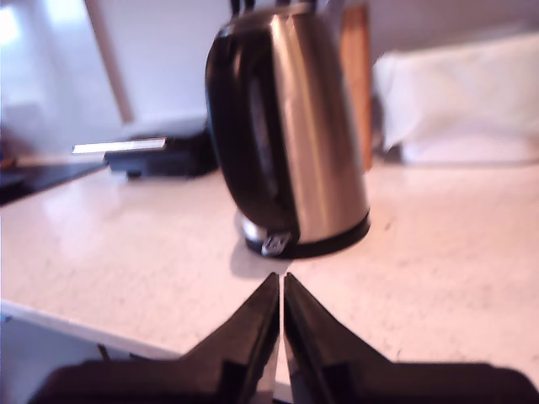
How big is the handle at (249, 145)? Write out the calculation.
Real size ≈ 16.1 cm
Edge pixels: (233, 35), (261, 225)
Apparent size = √((261 - 233)² + (225 - 35)²) = 192 px
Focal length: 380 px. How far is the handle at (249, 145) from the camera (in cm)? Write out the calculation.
Depth = focal length × real size / apparent size = 380 × 16.1 / 192 = 31.9 cm
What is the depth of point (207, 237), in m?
0.50
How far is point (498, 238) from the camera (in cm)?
37.2
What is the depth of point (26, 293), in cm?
44.1
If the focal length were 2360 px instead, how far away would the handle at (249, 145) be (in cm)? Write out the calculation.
Depth = focal length × real size / apparent size = 2360 × 16.1 / 192 = 197.9 cm
